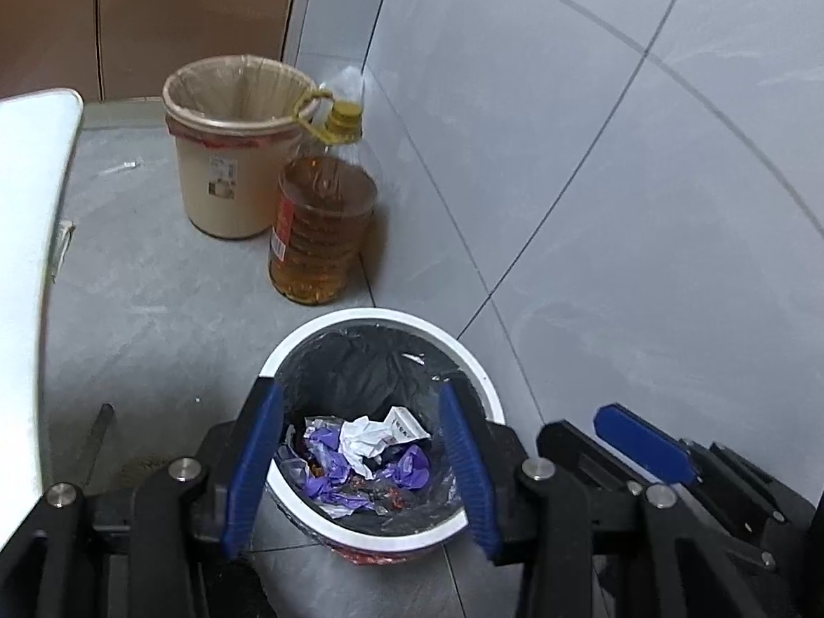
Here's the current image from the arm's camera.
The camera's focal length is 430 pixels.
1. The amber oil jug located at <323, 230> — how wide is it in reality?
~14.0 centimetres
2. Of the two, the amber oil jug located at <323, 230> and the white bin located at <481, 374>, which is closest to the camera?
The white bin
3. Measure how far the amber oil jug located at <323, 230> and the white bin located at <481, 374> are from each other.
~31.9 centimetres
